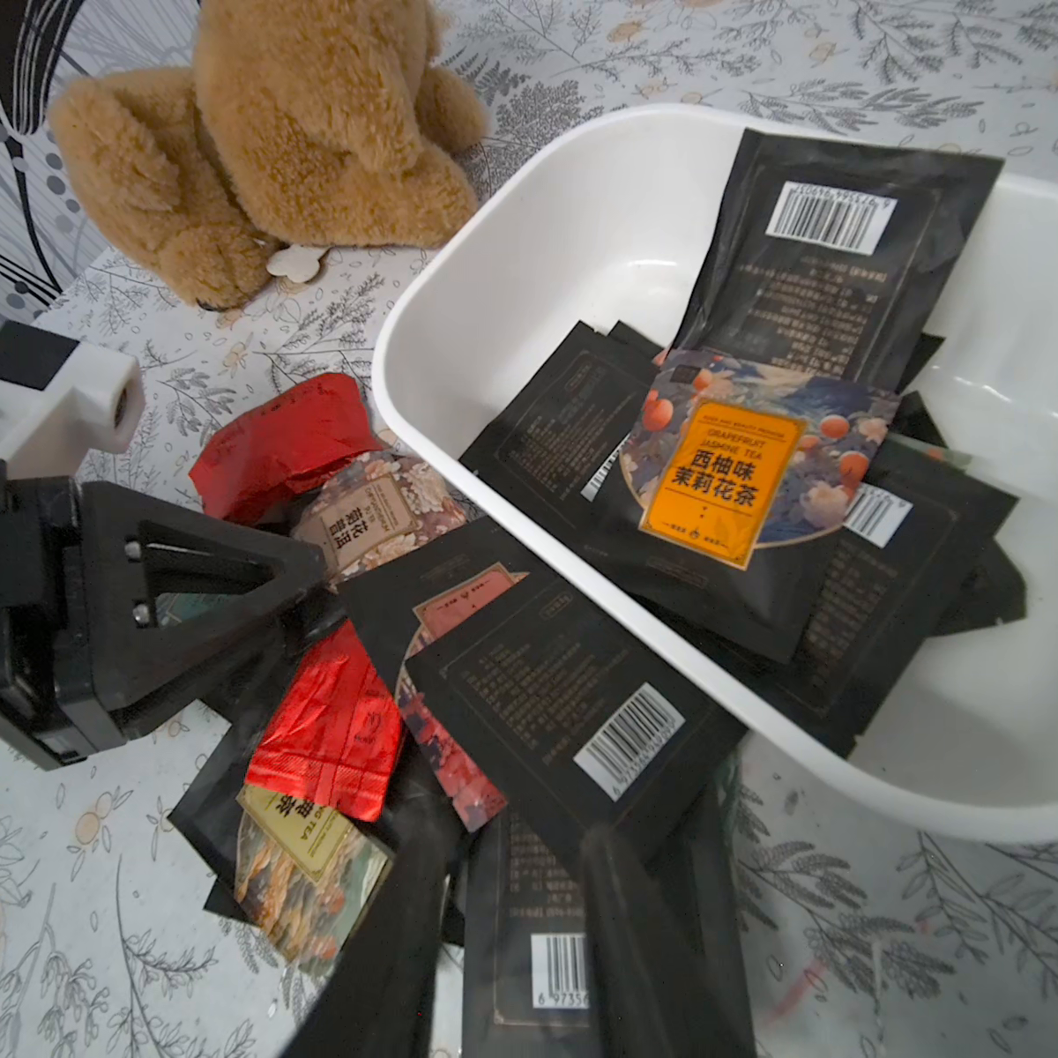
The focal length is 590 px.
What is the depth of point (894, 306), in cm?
18.4
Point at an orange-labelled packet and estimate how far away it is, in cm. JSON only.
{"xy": [717, 486], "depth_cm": 19.3}
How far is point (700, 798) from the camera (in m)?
0.174
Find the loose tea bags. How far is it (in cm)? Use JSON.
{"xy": [571, 715], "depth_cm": 18.2}
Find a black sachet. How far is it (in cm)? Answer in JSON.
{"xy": [539, 971], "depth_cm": 16.5}
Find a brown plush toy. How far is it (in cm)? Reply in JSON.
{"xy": [279, 137], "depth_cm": 30.2}
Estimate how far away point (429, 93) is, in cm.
34.8
